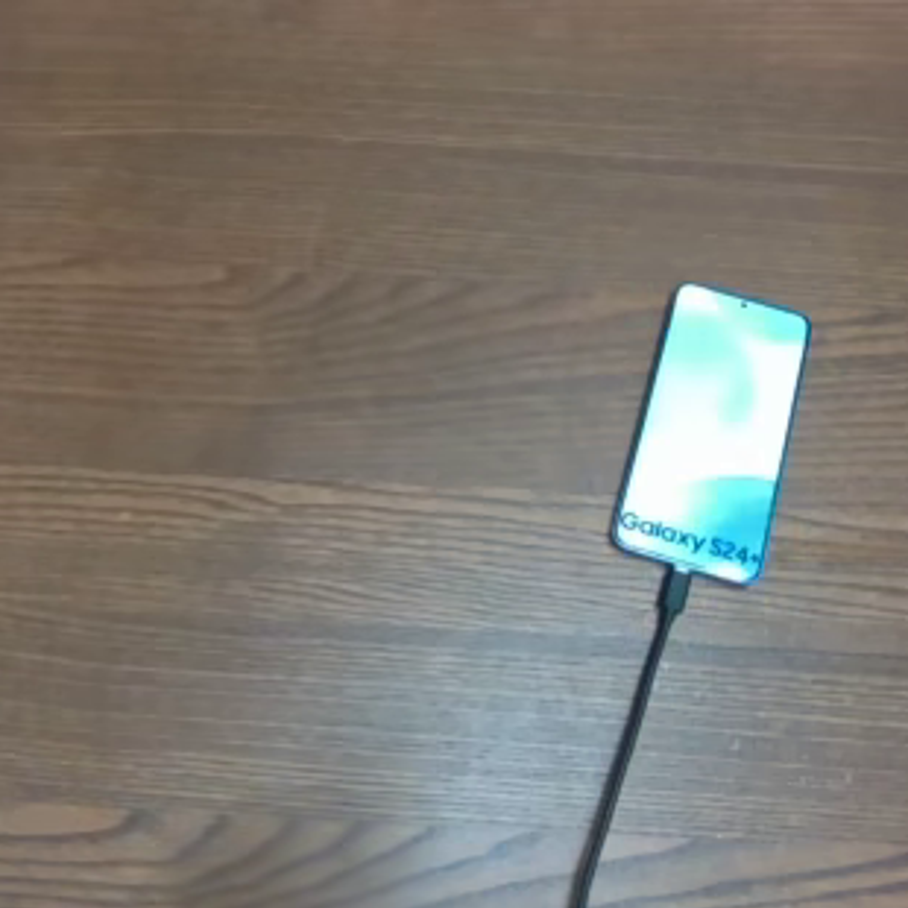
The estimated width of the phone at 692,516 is 7.6 cm.
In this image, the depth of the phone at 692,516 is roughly 47.4 cm.
